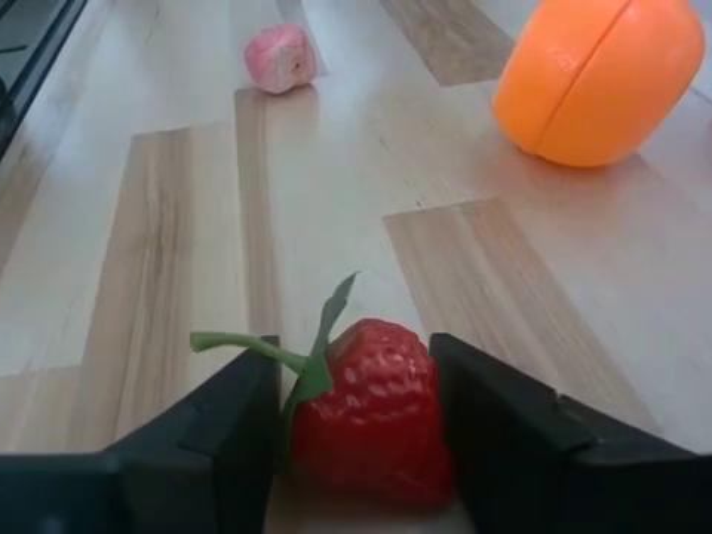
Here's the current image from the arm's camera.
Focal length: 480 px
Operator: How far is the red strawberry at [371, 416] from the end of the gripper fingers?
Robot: About 2.6 centimetres from the red strawberry at [371, 416].
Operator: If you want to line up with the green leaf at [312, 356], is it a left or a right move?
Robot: Easy: left.
